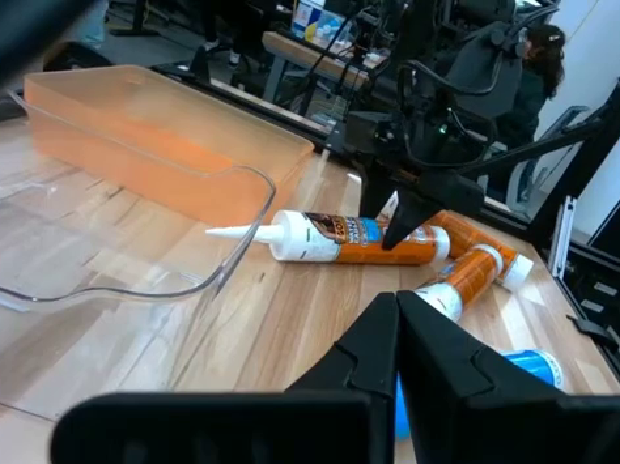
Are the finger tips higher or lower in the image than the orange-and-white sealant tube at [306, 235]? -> lower
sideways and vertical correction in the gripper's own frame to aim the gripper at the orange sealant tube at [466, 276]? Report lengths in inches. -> 4 in right, 5 in down
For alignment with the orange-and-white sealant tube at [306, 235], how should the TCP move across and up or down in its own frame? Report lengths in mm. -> 65 mm left, 85 mm down
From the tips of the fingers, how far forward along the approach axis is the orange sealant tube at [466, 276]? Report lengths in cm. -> 32 cm
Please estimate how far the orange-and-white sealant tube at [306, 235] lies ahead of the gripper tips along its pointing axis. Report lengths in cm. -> 30 cm
